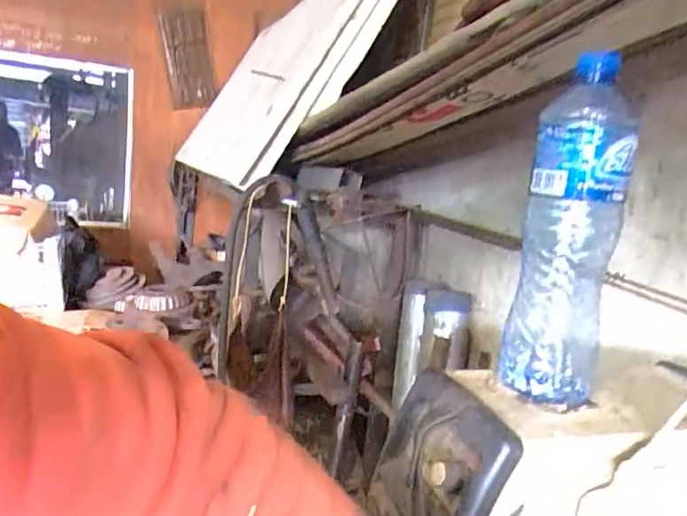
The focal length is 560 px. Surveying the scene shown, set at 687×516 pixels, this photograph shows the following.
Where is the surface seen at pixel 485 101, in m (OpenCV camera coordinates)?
(0.168, -0.185, 0.671)

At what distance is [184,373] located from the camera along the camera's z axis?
0.268 m

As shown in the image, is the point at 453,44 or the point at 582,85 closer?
the point at 582,85

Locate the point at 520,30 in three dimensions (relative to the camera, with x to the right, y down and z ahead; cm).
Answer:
(15.6, -20.1, 50.4)

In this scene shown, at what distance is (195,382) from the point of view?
268 millimetres

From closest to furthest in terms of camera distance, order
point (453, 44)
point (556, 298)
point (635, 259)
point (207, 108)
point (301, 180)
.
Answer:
1. point (556, 298)
2. point (453, 44)
3. point (635, 259)
4. point (301, 180)
5. point (207, 108)

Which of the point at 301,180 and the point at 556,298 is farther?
the point at 301,180

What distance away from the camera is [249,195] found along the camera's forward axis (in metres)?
0.943

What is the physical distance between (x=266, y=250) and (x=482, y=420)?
0.775 m

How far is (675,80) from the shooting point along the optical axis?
587 mm

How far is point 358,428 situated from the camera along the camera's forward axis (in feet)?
3.954

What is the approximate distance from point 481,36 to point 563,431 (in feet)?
1.286

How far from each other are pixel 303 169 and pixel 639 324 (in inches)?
26.26

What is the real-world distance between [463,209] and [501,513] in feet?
2.492

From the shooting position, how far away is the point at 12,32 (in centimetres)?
154.4

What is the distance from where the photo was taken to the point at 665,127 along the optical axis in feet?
2.091

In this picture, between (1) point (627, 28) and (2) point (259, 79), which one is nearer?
(1) point (627, 28)

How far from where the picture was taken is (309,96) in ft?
3.406

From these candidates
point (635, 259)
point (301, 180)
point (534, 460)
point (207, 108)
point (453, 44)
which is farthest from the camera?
point (207, 108)

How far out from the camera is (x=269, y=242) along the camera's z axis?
1121mm

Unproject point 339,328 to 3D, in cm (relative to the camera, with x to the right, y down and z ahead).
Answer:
(-1.0, 17.0, 133.8)

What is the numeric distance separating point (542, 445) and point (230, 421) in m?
0.252

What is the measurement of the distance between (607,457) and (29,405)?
0.395m
